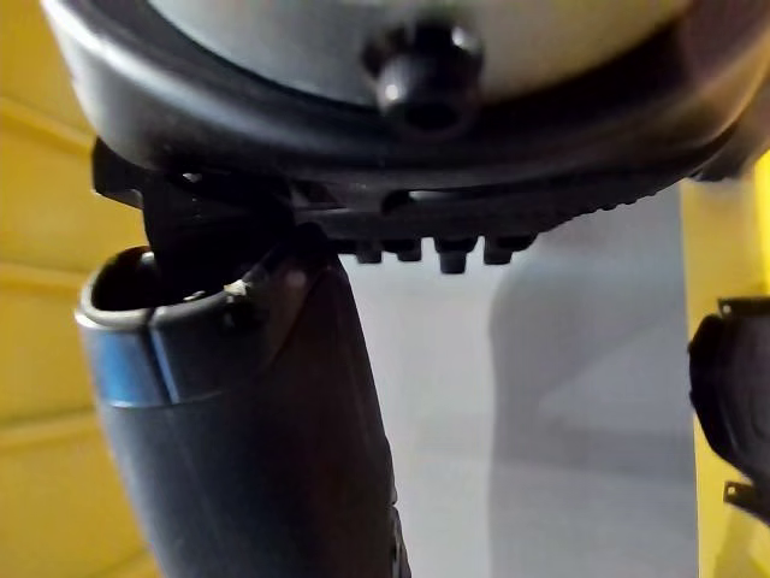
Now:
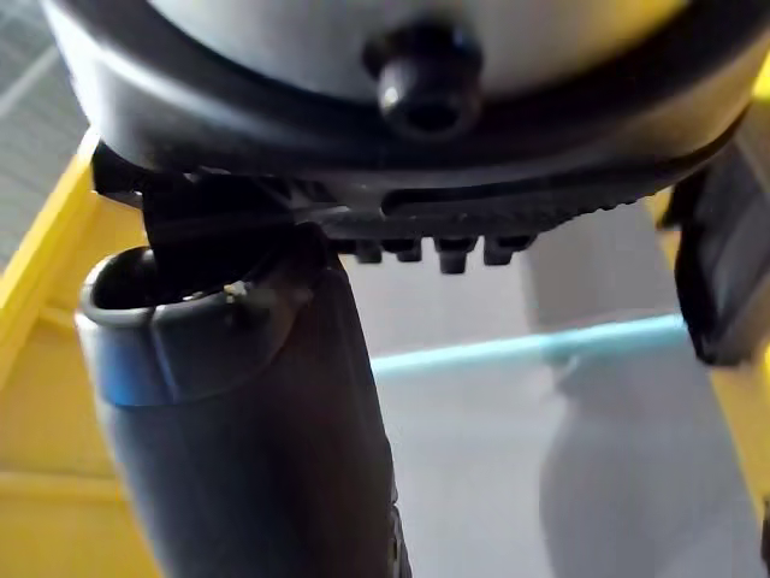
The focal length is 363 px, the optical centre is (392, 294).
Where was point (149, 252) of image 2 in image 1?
on the gripper
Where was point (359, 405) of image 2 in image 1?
on the gripper
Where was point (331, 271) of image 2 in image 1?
on the gripper
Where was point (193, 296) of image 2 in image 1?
on the gripper
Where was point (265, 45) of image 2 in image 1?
moved
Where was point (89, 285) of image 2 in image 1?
on the gripper
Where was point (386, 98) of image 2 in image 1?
moved
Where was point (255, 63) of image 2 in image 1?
moved
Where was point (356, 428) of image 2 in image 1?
on the gripper
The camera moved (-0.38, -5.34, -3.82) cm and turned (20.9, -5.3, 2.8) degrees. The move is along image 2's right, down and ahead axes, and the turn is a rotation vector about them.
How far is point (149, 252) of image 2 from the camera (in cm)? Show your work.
In image 1: it moves with the camera, so can't triangulate
Estimated depth ≈ 5.8 cm
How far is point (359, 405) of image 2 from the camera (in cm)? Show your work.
In image 1: it moves with the camera, so can't triangulate
Estimated depth ≈ 7.3 cm
